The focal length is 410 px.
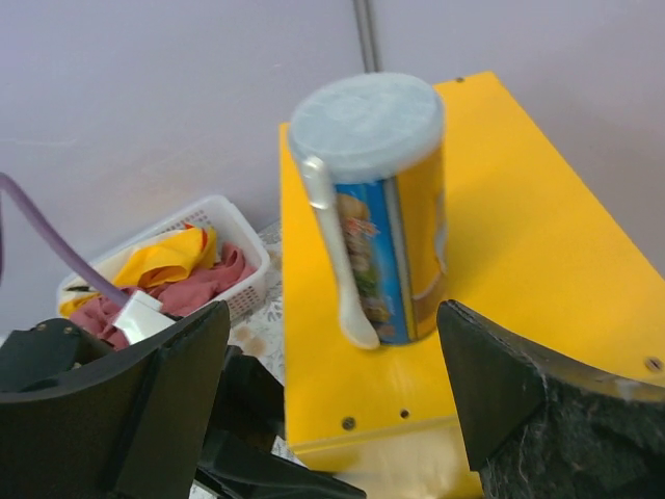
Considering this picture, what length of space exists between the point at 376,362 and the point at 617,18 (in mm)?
433

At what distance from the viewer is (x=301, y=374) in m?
0.254

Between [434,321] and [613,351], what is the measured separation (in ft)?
0.319

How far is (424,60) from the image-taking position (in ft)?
2.294

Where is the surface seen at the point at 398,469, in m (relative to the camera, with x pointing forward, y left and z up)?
(0.268, -0.041, -0.142)

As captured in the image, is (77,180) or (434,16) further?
(77,180)

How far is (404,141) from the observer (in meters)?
0.154

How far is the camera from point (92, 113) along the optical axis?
2.076 feet

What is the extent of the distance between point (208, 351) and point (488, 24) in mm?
595

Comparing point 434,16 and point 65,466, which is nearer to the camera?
point 65,466

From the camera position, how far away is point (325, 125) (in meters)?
0.170

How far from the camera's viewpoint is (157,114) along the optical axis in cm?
68.3

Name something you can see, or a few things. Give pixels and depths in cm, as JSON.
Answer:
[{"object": "tall yellow white-lidded can", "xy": [395, 208], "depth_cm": 17.3}]

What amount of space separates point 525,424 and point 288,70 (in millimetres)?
785

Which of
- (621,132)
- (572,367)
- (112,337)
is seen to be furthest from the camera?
(112,337)

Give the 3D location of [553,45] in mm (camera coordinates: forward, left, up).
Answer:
(481, -260, 250)

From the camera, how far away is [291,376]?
0.836ft

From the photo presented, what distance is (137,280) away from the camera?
0.687 meters
